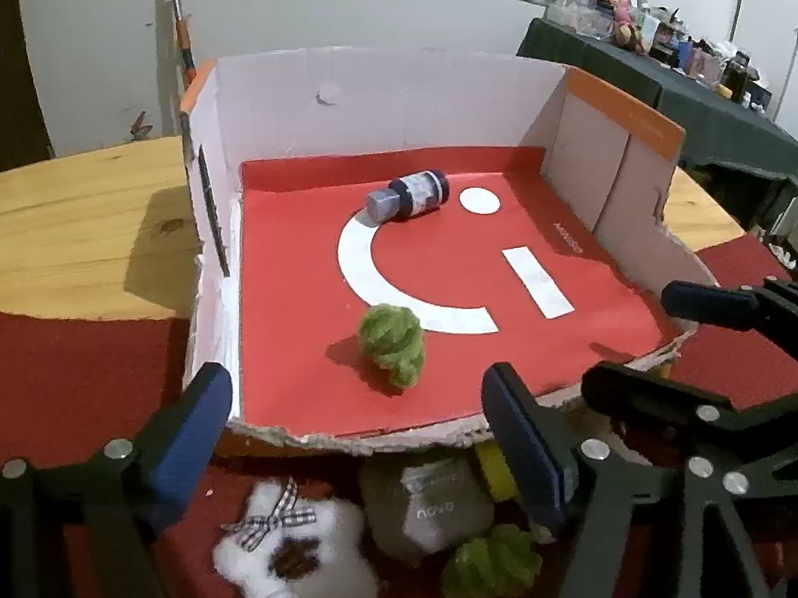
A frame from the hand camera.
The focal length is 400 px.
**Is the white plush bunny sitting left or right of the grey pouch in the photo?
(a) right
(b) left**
b

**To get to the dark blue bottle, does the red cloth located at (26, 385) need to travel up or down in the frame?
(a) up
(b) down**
a

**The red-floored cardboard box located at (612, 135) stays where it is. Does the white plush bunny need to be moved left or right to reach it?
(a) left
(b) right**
b

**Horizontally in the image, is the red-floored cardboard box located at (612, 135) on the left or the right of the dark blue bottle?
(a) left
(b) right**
b

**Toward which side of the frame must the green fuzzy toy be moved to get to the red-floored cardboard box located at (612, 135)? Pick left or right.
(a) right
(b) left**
a

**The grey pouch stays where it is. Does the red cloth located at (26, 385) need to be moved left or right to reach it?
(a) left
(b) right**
b

